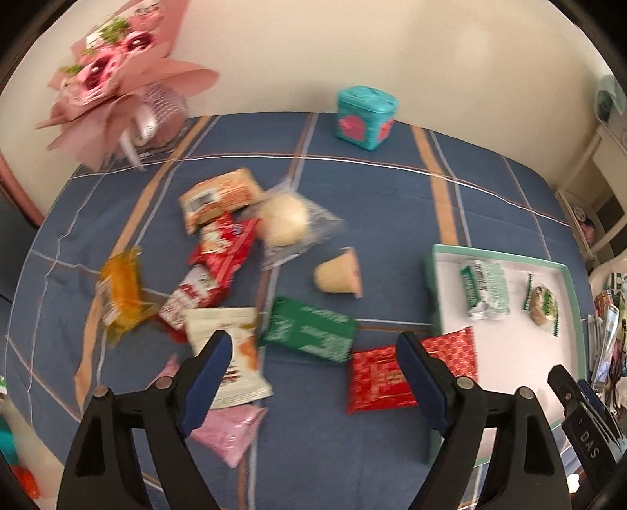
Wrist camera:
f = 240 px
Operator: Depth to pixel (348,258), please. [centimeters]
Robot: About 20.7 centimetres.
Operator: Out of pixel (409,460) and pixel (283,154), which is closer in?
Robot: Pixel (409,460).
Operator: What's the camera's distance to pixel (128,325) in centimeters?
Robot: About 18.2 centimetres.
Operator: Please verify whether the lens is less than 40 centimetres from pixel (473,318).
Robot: Yes.
